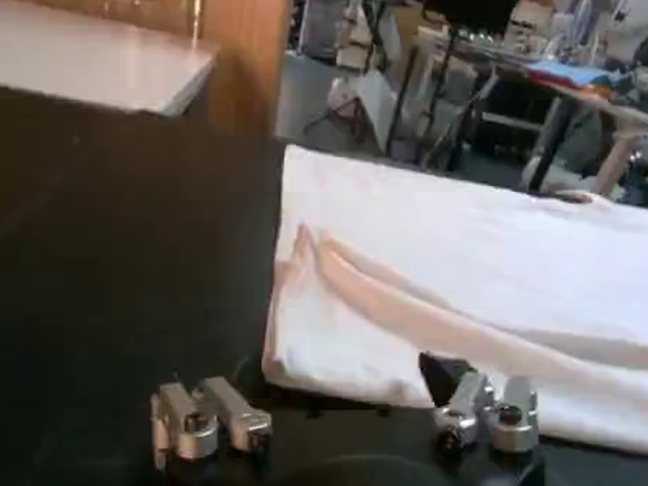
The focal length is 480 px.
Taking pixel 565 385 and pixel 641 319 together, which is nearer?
pixel 565 385

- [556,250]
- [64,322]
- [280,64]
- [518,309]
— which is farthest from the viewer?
[280,64]

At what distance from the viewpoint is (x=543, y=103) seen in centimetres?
406.0

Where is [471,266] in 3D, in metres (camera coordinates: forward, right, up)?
(0.385, 0.119, -0.019)

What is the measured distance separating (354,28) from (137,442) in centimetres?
614.2

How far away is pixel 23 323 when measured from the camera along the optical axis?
23.5 centimetres

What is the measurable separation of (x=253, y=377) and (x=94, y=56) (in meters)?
0.689

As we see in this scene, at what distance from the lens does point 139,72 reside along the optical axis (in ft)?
2.301

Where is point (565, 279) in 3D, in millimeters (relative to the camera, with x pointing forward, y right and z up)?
(399, 201, -30)

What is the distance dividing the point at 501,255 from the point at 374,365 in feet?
0.685

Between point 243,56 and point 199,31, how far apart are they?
0.210 m

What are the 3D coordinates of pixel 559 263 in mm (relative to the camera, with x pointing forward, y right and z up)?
(421, 207, -18)

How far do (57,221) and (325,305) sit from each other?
192mm

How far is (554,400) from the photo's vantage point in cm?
26.4

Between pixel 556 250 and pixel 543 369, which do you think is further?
pixel 556 250

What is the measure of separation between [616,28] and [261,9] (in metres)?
2.668

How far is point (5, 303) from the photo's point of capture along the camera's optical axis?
0.244 metres

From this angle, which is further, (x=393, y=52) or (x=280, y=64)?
(x=393, y=52)

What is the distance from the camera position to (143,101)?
587 millimetres

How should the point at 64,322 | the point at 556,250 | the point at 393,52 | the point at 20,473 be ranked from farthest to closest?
the point at 393,52, the point at 556,250, the point at 64,322, the point at 20,473

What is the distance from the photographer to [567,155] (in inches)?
125.20

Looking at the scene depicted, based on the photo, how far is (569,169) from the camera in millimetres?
3103

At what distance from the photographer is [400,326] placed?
284mm
